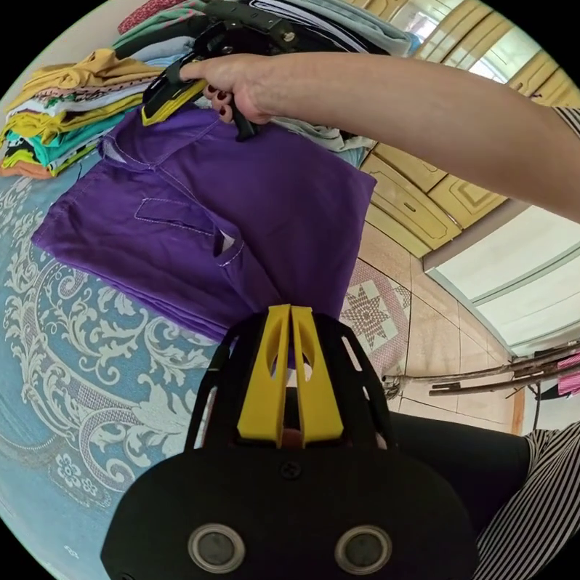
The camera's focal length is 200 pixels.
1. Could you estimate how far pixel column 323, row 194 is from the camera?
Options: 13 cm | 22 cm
22 cm
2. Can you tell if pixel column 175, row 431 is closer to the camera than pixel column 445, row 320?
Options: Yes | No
Yes
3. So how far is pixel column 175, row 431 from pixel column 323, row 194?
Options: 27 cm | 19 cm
27 cm
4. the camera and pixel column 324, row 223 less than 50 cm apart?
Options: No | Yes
Yes
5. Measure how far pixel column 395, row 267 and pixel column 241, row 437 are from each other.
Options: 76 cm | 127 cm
127 cm
